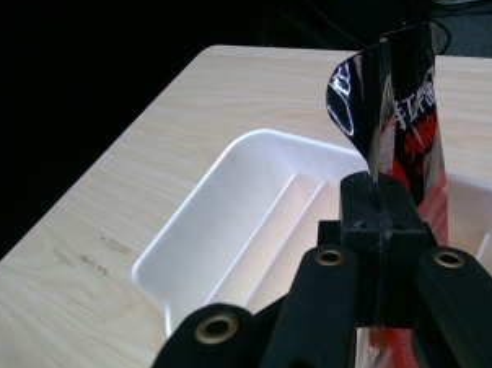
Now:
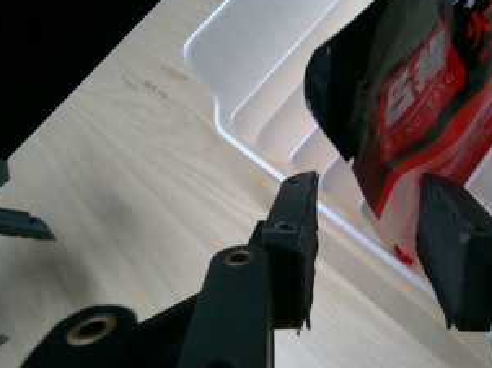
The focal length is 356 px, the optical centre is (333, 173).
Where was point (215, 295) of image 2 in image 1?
on the gripper
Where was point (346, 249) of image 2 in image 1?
out of view
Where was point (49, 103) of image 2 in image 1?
out of view
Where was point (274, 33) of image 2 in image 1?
[221, 231]
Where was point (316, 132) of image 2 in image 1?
hidden
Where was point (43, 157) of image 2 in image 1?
out of view
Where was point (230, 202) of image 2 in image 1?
out of view
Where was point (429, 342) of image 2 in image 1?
out of view
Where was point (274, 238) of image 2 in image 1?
on the gripper
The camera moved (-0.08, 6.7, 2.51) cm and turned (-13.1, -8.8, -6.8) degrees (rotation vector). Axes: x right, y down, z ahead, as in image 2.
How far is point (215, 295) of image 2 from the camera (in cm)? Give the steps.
In image 1: it moves with the camera, so can't triangulate
Depth ≈ 5.9 cm
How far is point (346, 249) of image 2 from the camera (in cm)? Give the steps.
In image 1: out of view, so can't triangulate
Depth ≈ 21.1 cm
